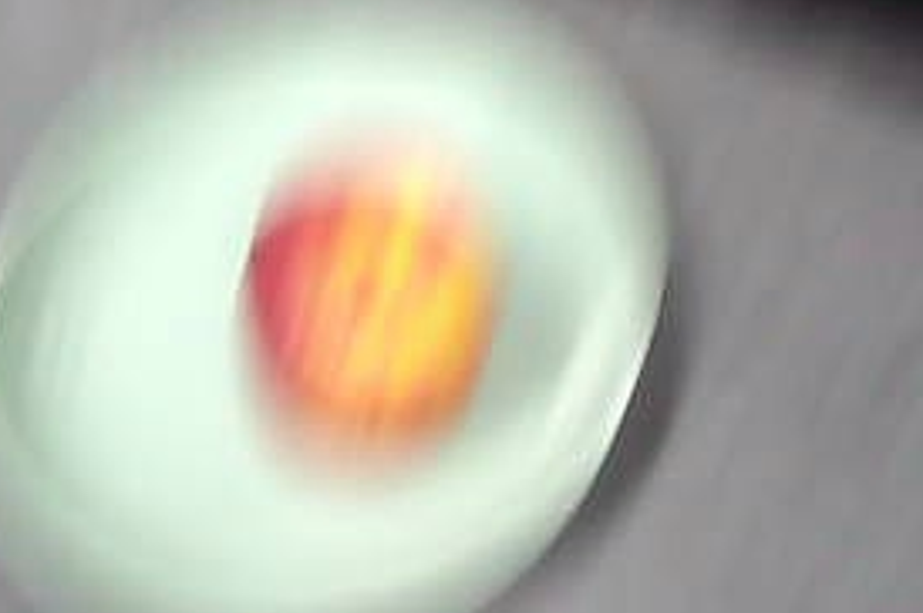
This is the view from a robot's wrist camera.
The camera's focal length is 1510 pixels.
[request] Before the grasp: does the apple located at x=368, y=294 fit within a 1.8 inches grip aperture? Format: JSON
[reply] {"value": false}
